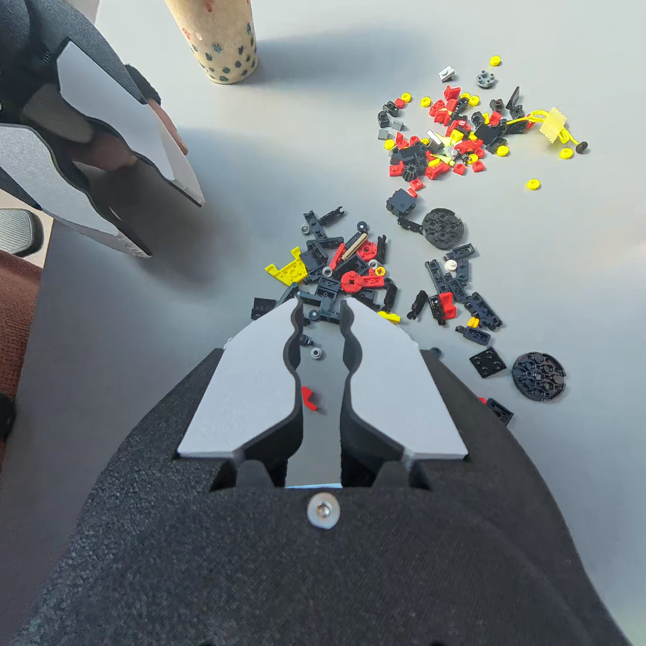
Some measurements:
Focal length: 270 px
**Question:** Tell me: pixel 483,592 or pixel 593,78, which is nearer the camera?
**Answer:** Pixel 483,592.

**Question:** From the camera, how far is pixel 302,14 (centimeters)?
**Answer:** ~27.8 centimetres.

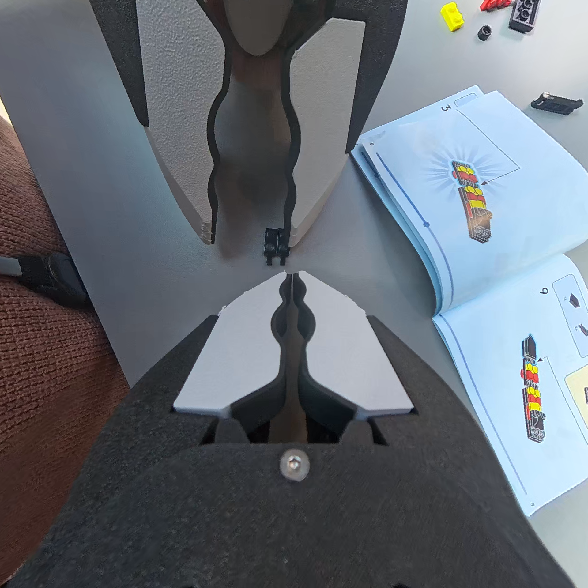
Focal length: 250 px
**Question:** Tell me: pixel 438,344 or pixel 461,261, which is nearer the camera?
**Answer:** Pixel 461,261.

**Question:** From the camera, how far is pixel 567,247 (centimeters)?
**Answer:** ~14.9 centimetres.

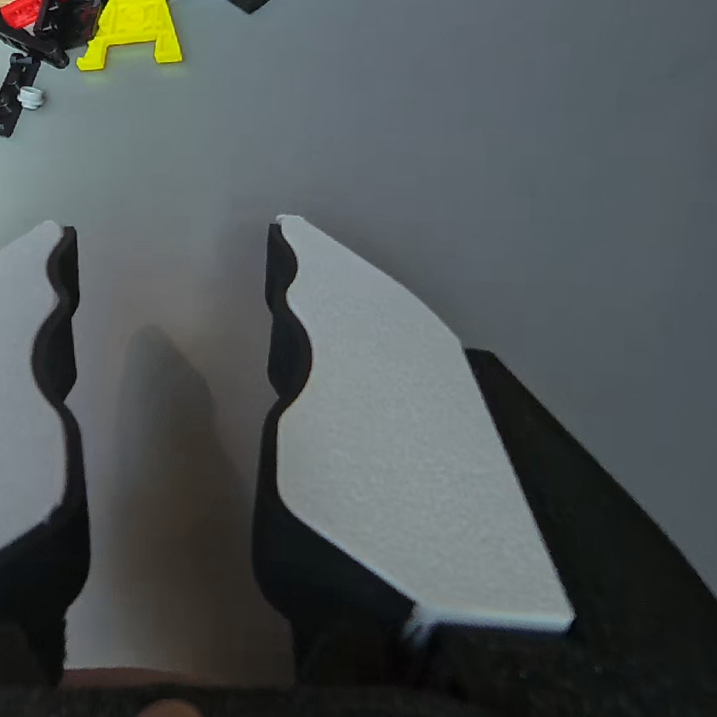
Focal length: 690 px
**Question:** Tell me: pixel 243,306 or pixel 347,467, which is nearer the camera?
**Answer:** Pixel 347,467.

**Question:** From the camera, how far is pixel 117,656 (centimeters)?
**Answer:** ~13.9 centimetres.

